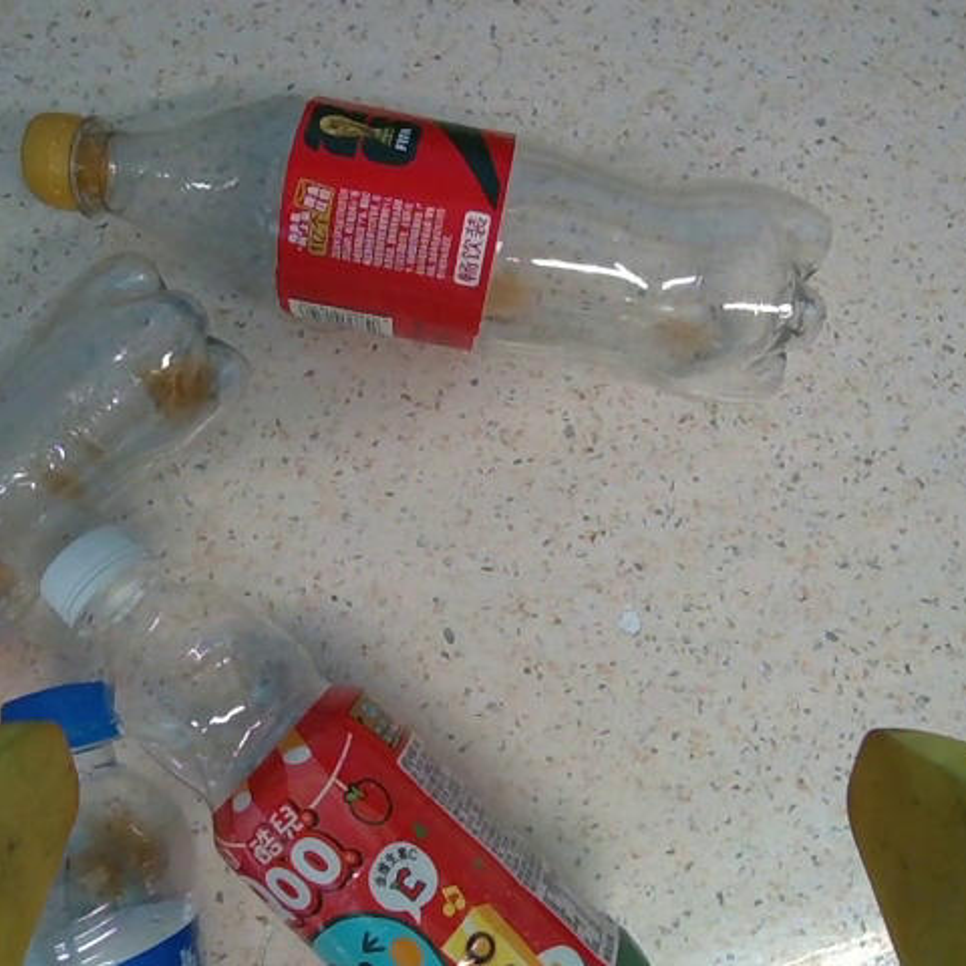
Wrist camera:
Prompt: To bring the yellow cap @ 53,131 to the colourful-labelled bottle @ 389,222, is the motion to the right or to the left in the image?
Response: right

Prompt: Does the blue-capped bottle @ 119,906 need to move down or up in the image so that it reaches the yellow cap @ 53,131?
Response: up

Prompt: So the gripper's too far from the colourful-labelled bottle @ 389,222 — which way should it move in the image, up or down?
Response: up

